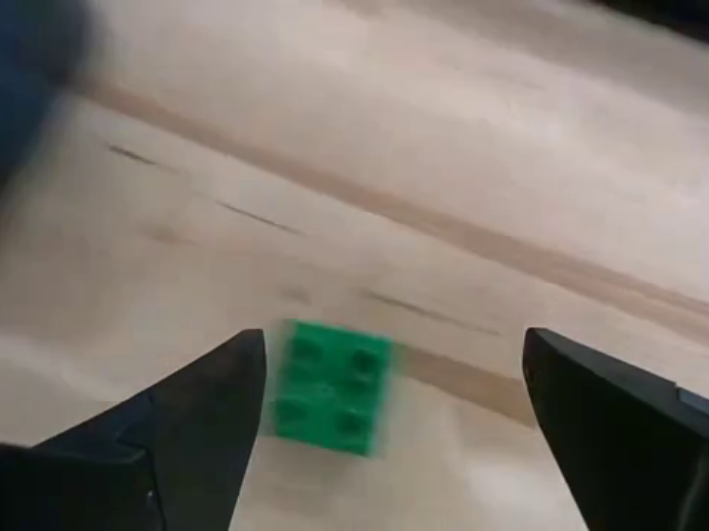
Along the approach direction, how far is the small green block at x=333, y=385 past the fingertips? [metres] That'd be 0.014 metres.
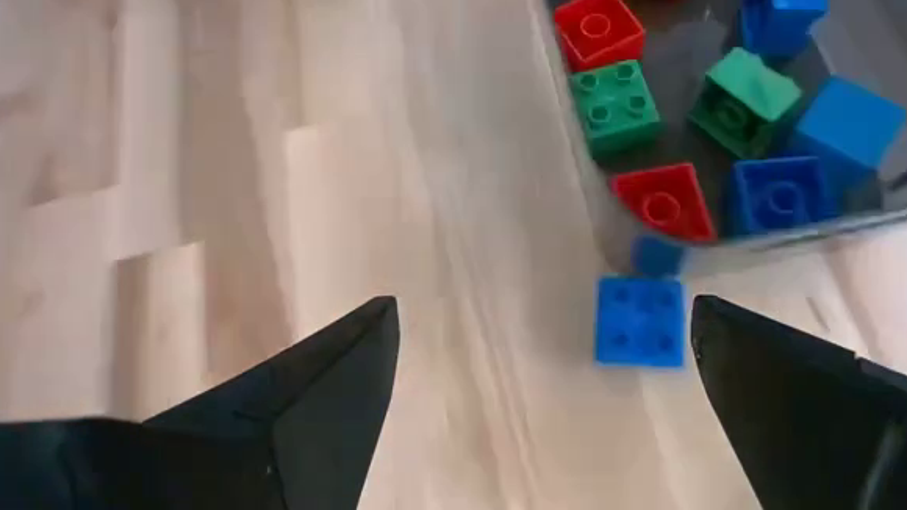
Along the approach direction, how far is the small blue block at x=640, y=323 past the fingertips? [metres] That'd be 0.067 metres.
